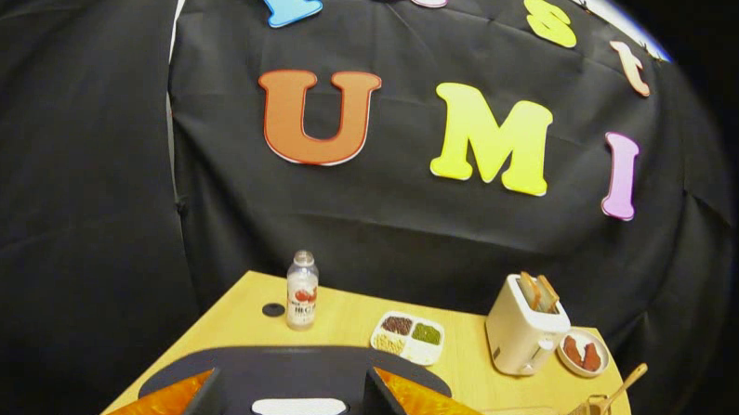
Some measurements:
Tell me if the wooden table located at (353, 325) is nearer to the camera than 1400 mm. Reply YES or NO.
YES
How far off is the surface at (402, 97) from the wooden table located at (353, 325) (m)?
0.635 m
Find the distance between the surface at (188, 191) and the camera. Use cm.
79.9 cm
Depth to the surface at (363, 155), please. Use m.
0.745 m
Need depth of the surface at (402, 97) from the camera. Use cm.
71.6 cm
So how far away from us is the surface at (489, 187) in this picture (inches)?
29.3 in
